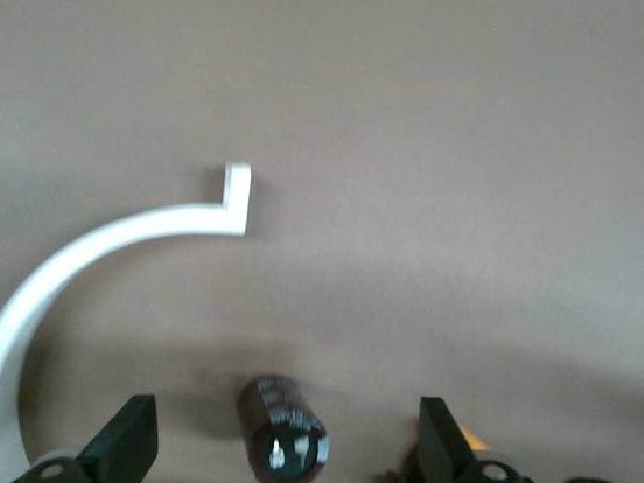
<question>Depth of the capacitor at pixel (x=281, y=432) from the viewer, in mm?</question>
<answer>Approx. 151mm.</answer>
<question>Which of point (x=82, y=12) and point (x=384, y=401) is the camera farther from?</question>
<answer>Point (x=384, y=401).</answer>
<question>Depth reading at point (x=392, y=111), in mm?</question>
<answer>Approx. 211mm.</answer>
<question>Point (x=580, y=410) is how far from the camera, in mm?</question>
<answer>Approx. 243mm.</answer>
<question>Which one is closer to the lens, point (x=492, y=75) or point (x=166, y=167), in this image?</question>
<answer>Point (x=166, y=167).</answer>
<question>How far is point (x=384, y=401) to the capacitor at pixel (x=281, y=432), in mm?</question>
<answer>Approx. 77mm.</answer>
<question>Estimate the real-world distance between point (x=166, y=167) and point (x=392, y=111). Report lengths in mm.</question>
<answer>Approx. 104mm.</answer>
